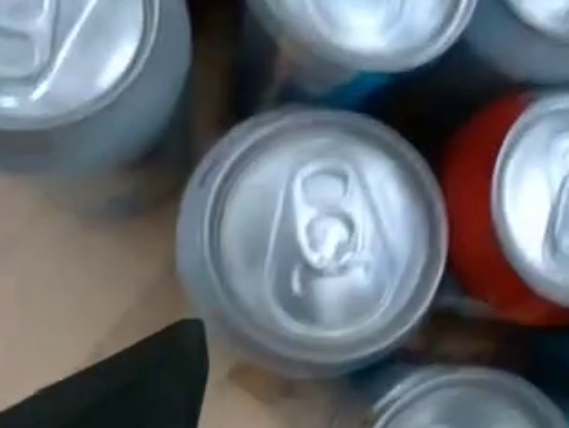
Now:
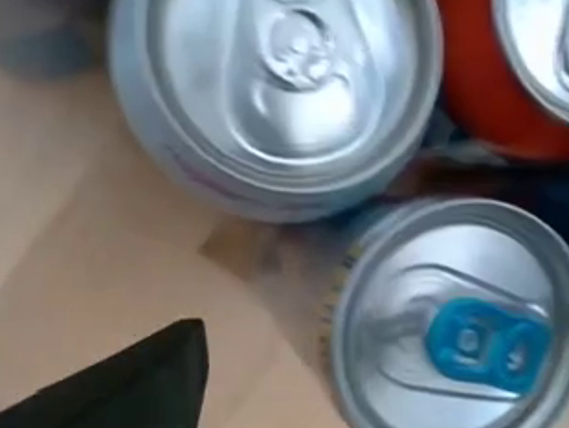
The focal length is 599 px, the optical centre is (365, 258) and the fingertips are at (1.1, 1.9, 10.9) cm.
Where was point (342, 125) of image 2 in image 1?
[361, 304]
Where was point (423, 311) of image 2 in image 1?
out of view
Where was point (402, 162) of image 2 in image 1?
[411, 331]
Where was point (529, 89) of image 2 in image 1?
[522, 271]
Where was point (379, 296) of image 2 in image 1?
out of view
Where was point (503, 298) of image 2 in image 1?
out of view
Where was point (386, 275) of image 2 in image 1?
out of view
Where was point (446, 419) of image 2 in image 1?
out of view
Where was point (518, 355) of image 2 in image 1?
out of view
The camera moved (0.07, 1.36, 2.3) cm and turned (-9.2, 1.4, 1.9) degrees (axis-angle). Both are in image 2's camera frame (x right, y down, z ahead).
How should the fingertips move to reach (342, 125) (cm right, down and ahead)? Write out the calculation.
Match in image 1: (361, 304)
Lens distortion: small
With the camera's turn undone = (361, 304) rotated by (9.2, -1.4, -1.9) degrees = (346, 208)
Parallax in y = 208 − 125 = 83 px
Pixels from centre = 208 − 258 = -50 px
Depth = (focal length × move down − pixels from centre × move ahead) / parallax = (599 × 1.36 − (-50) × 2.3) / 83 = (814.64 − (-115)) / 83 = 929.64 / 83 = 11.2 cm
Right of the camera = (x − centre x) × depth / focal length = (342 − 365) × 11.2 / 599 = -0.4 cm
Down from the camera = (y − centre y) × depth / focal length = (125 − 258) × 11.2 / 599 = -2.5 cm
Offset = (right, down, depth) − fingertips = (-0.4, -2.5, 11.2) − (1.1, 1.9, 10.9) = (-1.5, -4.4, 0.3) cm
Is that point where the fingertips would close? no
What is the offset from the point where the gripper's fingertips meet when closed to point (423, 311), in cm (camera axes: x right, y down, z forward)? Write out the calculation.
Match in image 1: out of view, so can't triangulate
Estimated depth ≈ 11.0 cm
Right of the camera = (x − centre x) × depth / focal length = (423 − 365) × 11.0 / 599 = 1.1 cm
Down from the camera = (y − centre y) × depth / focal length = (311 − 258) × 11.0 / 599 = 1.0 cm
Offset = (right, down, depth) − fingertips = (1.1, 1.0, 11.0) − (1.1, 1.9, 10.9) = (0.0, -0.9, 0.1) cm
Is that point where the fingertips would close? yes
